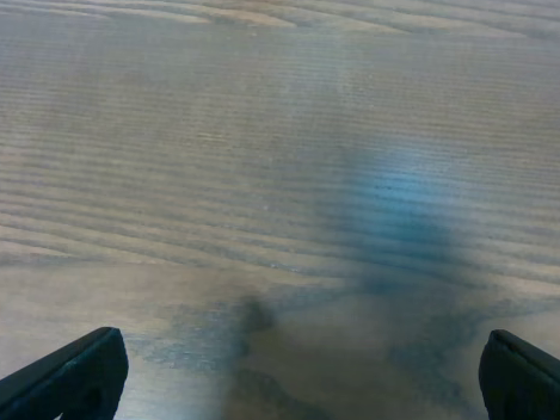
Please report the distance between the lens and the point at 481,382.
93 millimetres
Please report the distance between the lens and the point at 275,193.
209 millimetres
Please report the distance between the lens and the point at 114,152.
227 millimetres
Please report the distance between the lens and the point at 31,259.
199 millimetres
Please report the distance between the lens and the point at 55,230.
206 millimetres
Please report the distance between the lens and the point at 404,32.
264 millimetres
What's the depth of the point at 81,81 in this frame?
256 millimetres
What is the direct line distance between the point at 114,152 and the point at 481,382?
212 millimetres
